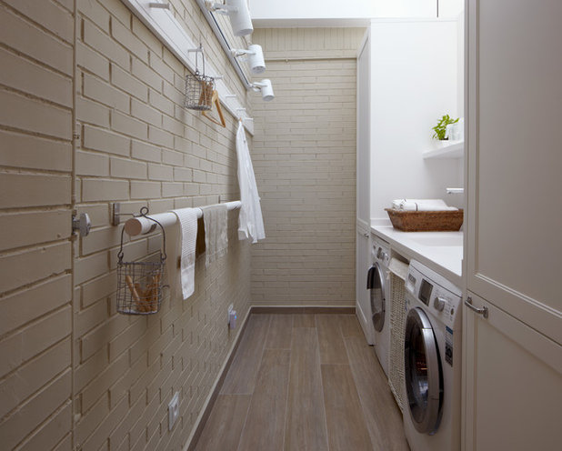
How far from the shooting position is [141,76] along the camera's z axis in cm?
122

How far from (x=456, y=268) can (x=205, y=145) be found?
134 centimetres

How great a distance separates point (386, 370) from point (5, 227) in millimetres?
2376

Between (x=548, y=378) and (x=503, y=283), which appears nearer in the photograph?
(x=548, y=378)

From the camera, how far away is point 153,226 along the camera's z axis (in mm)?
1047

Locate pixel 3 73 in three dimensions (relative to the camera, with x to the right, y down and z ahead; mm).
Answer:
(-420, -230, 579)

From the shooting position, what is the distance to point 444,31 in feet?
9.51

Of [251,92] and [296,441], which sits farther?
[251,92]

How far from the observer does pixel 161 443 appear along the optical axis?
1423 millimetres

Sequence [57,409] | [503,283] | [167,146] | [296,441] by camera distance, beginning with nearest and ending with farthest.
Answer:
[57,409] → [503,283] → [167,146] → [296,441]

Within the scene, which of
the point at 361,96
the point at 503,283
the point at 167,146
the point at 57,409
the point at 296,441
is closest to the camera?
the point at 57,409

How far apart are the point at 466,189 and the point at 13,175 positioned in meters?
1.23

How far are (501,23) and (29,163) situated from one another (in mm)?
1154

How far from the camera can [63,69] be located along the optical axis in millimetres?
704

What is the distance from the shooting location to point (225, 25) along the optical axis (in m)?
2.47

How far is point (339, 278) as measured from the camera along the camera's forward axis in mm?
3881

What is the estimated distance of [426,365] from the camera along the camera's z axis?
1427 millimetres

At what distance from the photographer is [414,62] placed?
116 inches

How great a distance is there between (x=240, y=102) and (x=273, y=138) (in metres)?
0.73

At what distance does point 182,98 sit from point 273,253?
2.46 metres

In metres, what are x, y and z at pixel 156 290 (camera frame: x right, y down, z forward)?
(-0.35, 0.18, 1.07)

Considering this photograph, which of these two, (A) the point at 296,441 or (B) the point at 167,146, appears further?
(A) the point at 296,441

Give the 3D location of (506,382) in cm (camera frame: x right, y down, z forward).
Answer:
(59, 41, 99)
